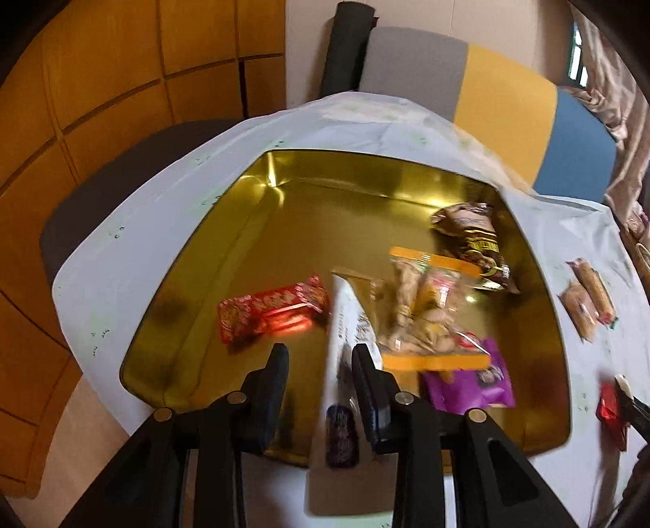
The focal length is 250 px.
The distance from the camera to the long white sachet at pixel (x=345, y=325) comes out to 14 cm.
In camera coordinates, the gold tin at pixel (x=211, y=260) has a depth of 19 cm.
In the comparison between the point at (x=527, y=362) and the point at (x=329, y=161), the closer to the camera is the point at (x=527, y=362).
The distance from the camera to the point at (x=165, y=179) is 33 cm.
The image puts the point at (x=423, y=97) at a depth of 67 cm.
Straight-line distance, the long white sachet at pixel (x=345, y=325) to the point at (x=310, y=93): 142 cm.
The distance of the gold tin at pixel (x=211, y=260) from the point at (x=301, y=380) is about 12 cm.
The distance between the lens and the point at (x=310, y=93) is 108 cm.
